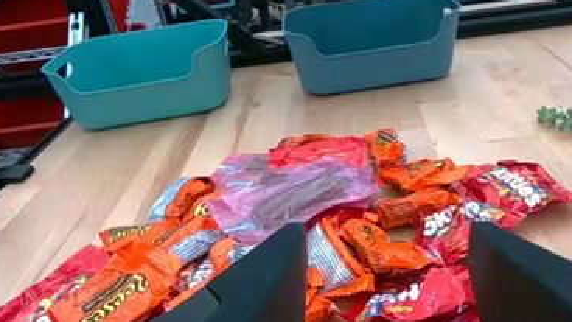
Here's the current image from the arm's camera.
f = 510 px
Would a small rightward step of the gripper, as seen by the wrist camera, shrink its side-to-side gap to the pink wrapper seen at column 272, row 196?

no

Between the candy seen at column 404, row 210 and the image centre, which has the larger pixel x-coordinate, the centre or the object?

the object

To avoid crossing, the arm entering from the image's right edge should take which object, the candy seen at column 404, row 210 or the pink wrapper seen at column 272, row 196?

the candy

